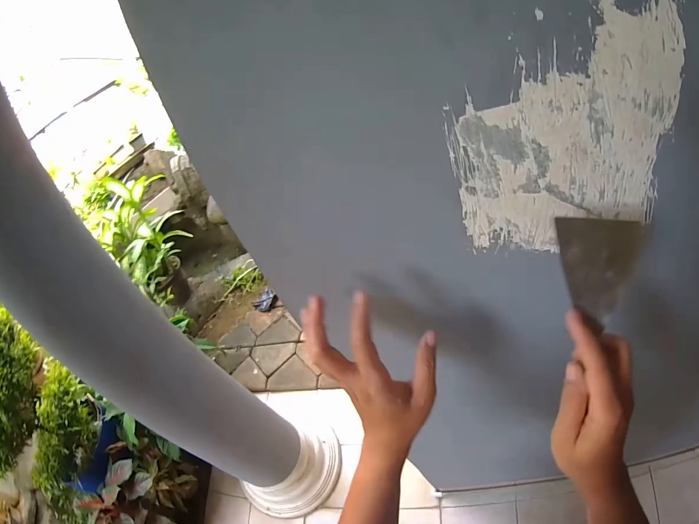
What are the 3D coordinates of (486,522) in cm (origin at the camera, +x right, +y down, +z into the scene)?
(47.1, 96.4, 99.7)

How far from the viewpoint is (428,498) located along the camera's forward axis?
1143 mm

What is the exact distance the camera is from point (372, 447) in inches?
12.30

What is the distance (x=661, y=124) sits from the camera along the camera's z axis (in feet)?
0.58

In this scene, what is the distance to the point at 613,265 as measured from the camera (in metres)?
0.21

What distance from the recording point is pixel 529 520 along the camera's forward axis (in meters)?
0.94

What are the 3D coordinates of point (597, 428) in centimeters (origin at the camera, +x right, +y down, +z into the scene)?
(17.4, 11.8, 19.0)

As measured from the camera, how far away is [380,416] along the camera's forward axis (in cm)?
30.0

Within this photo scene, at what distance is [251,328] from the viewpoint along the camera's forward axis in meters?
2.08

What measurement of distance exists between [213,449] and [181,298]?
4.898 ft

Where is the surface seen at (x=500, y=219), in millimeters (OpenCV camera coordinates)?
(122, -37, 276)

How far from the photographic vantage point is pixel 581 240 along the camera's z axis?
0.22 metres

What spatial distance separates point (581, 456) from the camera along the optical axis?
7.74 inches
